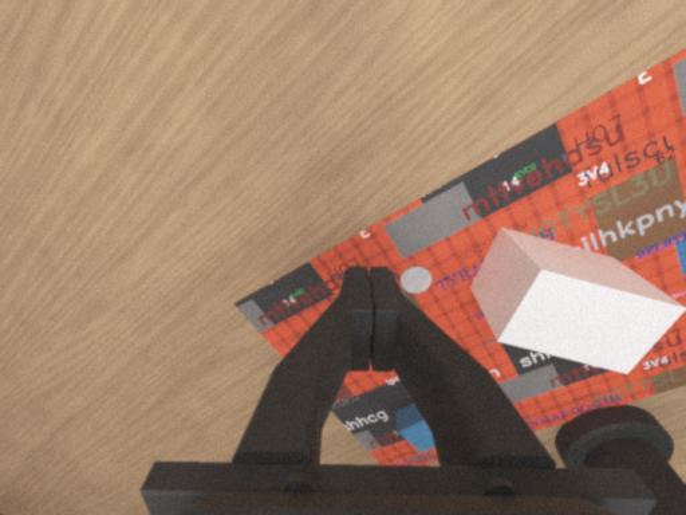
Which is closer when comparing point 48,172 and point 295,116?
point 295,116

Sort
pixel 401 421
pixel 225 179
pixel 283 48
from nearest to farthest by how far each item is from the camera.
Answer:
pixel 283 48 → pixel 225 179 → pixel 401 421

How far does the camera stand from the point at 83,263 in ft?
0.885

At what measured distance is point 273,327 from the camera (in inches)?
11.24

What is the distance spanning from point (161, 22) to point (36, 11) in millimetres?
73

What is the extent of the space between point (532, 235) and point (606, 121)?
0.078 m

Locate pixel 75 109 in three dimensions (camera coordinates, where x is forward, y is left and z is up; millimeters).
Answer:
(216, 173, 96)

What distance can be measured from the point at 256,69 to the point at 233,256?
13.0 centimetres

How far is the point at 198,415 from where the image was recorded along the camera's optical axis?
345 millimetres

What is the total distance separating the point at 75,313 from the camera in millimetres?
294

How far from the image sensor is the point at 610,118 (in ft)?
0.648

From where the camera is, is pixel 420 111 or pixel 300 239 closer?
pixel 420 111

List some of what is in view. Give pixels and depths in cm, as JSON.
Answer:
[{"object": "coin", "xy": [416, 279], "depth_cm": 25.3}, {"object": "block", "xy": [570, 302], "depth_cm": 18.6}]

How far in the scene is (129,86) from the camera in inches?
8.19

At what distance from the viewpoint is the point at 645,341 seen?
194 mm

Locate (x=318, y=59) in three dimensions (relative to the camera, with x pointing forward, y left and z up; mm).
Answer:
(195, 14, 115)

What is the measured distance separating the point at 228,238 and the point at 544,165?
22.1 centimetres

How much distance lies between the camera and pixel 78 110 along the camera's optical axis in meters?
0.217
